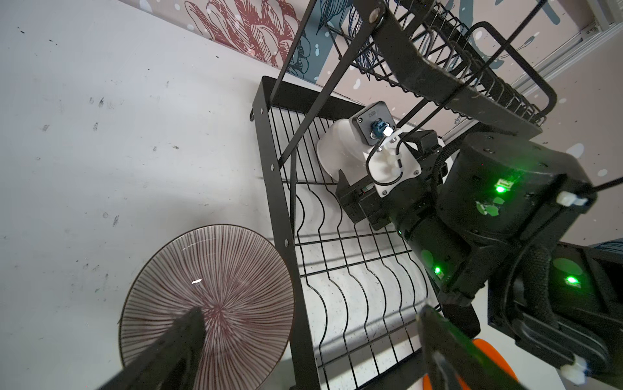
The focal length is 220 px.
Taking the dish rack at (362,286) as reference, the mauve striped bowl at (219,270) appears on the left side in the photo.
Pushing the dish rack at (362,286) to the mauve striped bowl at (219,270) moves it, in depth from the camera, closer
